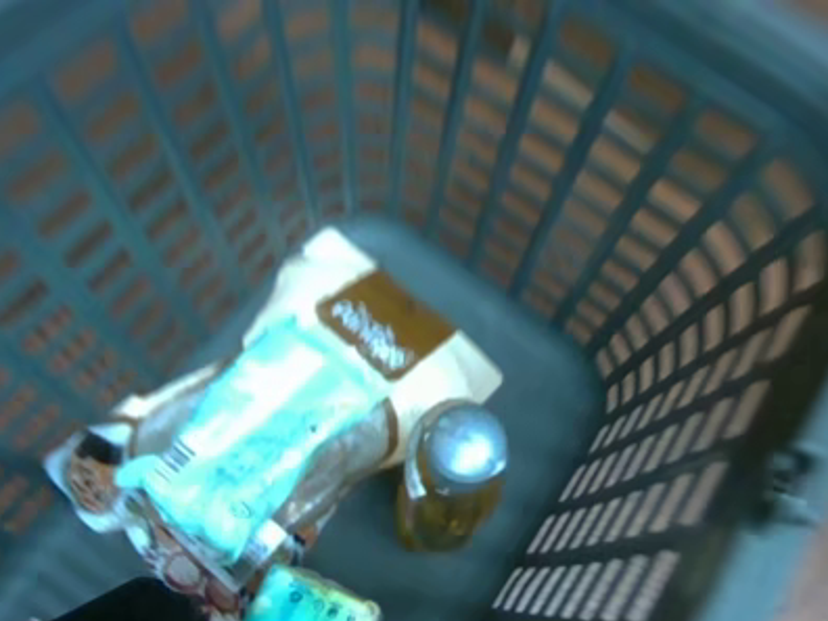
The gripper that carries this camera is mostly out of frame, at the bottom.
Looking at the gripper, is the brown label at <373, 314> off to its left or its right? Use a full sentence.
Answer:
In the photo, the brown label at <373, 314> is found to the left of the gripper.
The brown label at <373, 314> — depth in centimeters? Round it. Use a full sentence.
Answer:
The z-distance from the camera to the brown label at <373, 314> is 42 cm.
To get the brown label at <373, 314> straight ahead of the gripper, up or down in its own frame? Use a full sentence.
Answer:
In gripper coordinates, pointing straight at the brown label at <373, 314> requires the gripper to move down.
